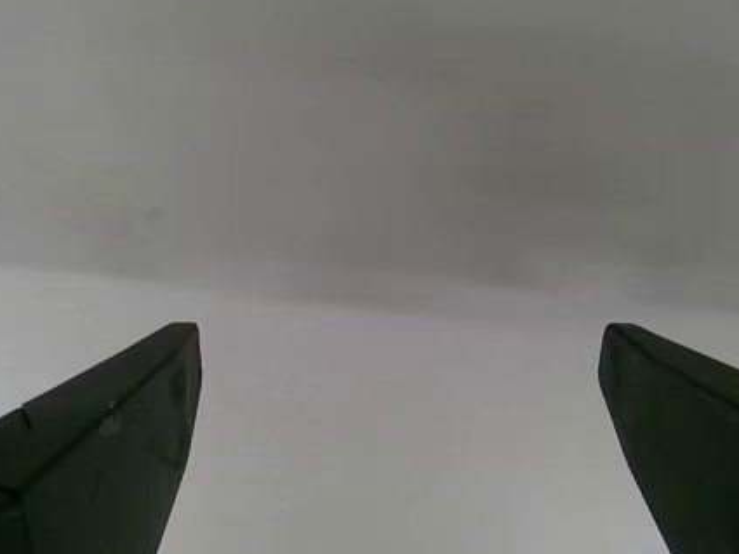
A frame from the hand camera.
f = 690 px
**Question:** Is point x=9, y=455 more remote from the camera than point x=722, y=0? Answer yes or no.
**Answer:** No

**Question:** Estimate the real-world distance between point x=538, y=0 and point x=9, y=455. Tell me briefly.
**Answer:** About 4.5 inches, straight-line.

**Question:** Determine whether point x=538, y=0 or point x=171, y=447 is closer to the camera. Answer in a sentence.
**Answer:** It looks like point x=171, y=447 is nearer.

